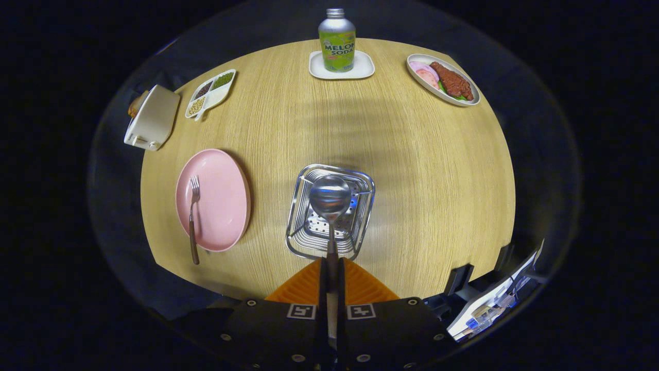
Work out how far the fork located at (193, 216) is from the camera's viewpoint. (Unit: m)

In this image, the depth of the fork located at (193, 216) is roughly 0.259 metres.

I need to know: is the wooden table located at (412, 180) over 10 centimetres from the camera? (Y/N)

Y

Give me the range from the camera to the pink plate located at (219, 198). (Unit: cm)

The z-distance from the camera to the pink plate located at (219, 198) is 26.1 centimetres.

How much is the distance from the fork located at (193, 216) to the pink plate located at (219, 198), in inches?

distance from the fork located at (193, 216) to the pink plate located at (219, 198) is roughly 3.7 inches

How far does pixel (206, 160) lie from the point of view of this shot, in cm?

The z-distance from the camera to pixel (206, 160) is 25.7 centimetres.

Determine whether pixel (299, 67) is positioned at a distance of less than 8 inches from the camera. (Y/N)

N

